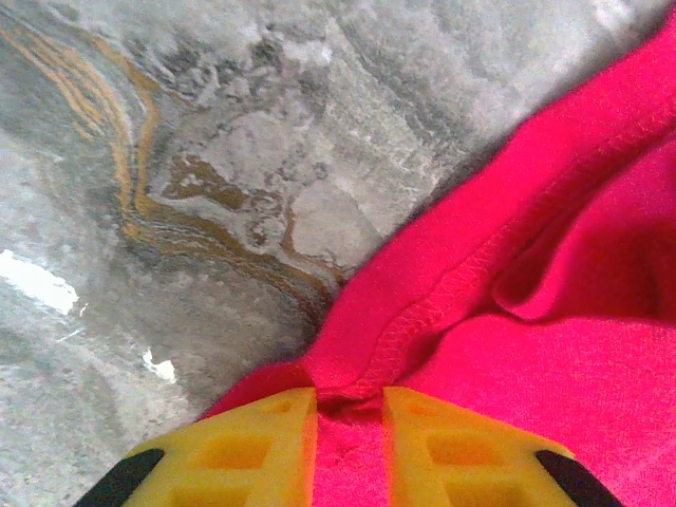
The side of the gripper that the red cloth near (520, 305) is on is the right.
